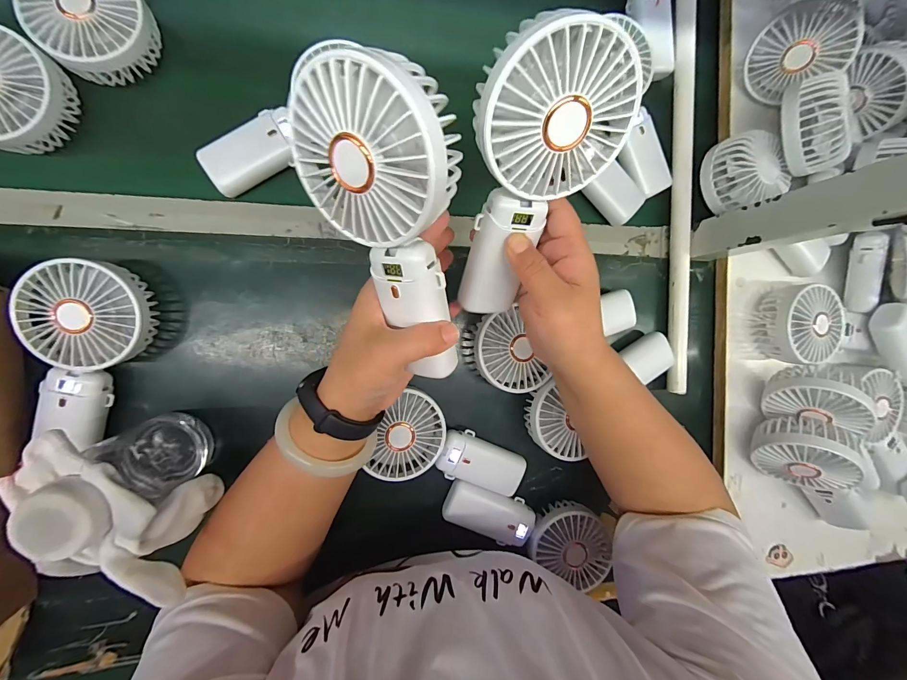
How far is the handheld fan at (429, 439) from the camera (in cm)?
38.7
